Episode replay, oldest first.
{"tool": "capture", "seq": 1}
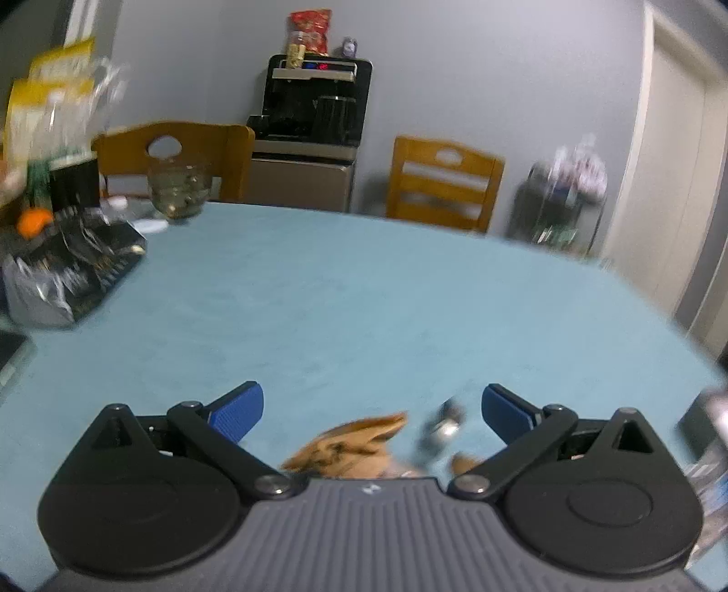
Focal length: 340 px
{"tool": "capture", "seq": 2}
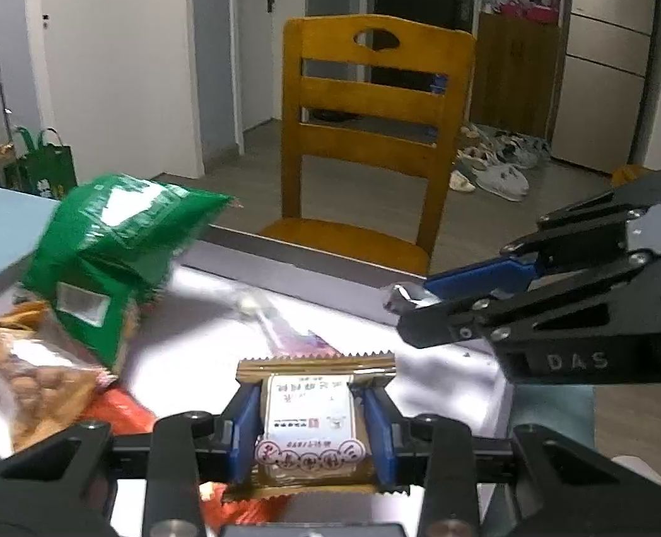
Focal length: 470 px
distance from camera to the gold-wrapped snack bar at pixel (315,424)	13.3 cm
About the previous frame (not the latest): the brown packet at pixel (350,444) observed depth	11.9 cm
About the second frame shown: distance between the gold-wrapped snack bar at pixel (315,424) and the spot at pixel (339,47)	95.8 cm
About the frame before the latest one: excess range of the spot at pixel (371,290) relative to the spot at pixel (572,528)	29.4 cm
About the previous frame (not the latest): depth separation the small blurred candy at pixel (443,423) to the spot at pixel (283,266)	17.7 cm
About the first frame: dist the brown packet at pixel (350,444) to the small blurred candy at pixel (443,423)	7.6 cm
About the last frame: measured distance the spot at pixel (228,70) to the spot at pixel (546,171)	203.0 cm
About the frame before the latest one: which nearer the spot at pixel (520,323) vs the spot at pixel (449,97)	The spot at pixel (520,323)
